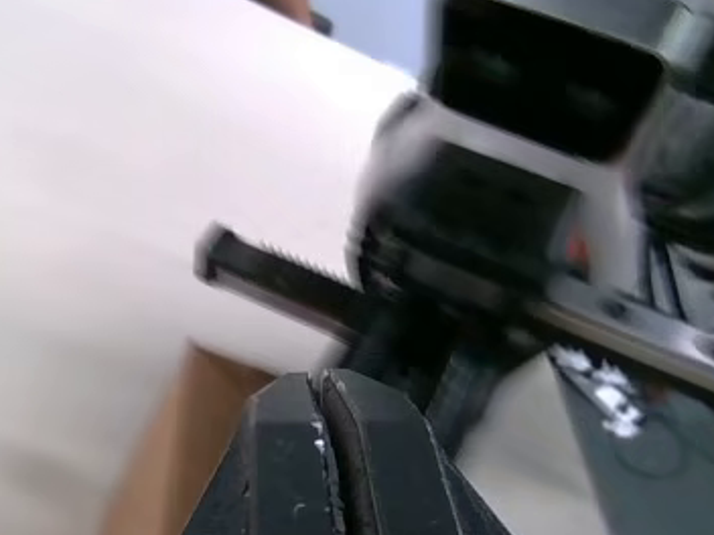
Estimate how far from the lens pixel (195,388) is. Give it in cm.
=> 15.7 centimeters
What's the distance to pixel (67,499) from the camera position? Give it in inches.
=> 7.6 inches
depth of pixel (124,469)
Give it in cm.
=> 21.1 centimeters
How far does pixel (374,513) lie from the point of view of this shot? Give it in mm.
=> 65 millimeters
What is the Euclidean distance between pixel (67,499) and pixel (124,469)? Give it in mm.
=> 20 millimeters
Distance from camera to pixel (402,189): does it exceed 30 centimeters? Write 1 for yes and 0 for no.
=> 0
